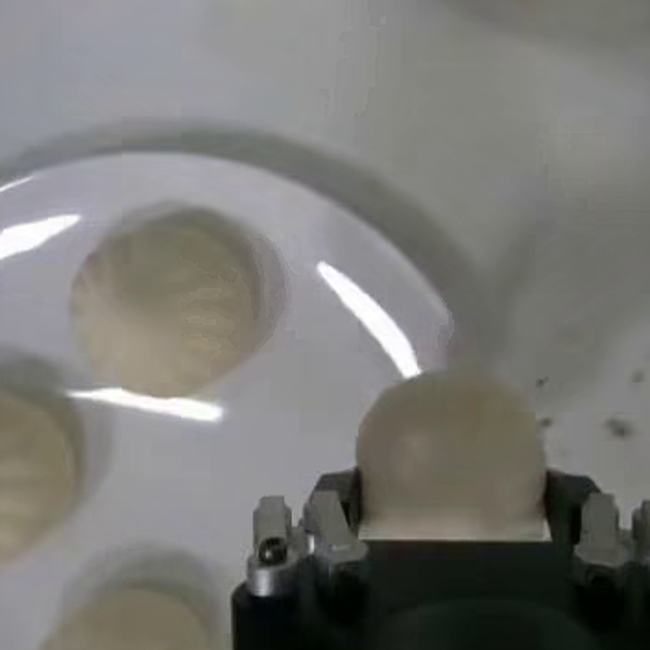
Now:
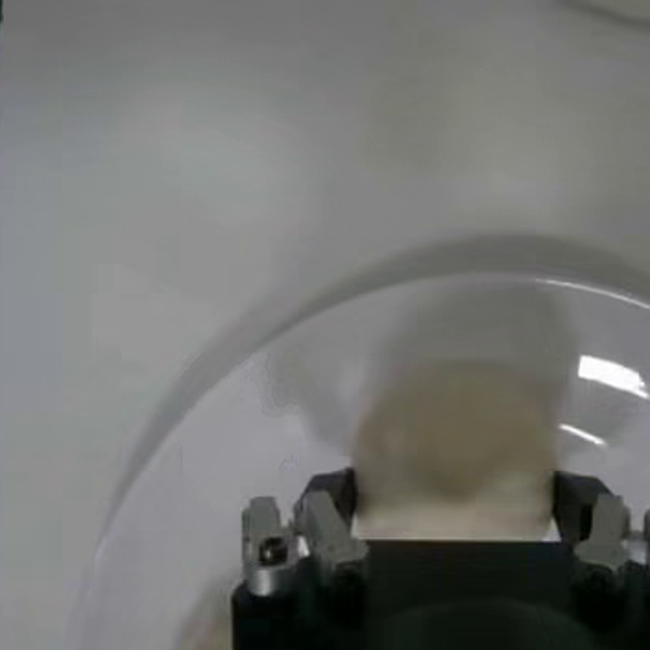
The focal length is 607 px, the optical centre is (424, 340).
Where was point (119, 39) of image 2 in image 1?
out of view
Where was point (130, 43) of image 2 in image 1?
out of view
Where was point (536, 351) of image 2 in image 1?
[257, 268]
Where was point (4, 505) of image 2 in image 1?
out of view
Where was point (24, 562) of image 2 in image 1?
out of view
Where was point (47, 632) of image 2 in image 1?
out of view
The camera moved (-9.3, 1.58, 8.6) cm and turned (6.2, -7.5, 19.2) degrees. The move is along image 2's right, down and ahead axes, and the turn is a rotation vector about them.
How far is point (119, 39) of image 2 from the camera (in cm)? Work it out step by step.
Match in image 1: out of view, so can't triangulate
Estimated depth ≈ 26.7 cm
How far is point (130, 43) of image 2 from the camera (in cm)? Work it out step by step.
Match in image 1: out of view, so can't triangulate
Estimated depth ≈ 26.7 cm
